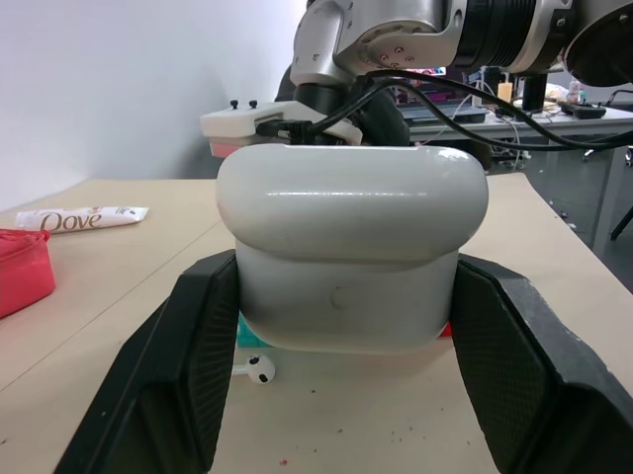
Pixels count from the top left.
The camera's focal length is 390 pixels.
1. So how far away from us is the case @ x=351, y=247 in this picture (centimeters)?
Approx. 7.7 cm.
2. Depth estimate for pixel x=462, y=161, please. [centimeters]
Approx. 7.9 cm.
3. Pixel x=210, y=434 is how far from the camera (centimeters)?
Approx. 7.1 cm.
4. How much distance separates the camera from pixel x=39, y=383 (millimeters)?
Approx. 317 mm.
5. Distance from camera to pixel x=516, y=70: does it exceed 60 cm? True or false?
False.
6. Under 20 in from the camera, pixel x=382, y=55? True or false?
True.
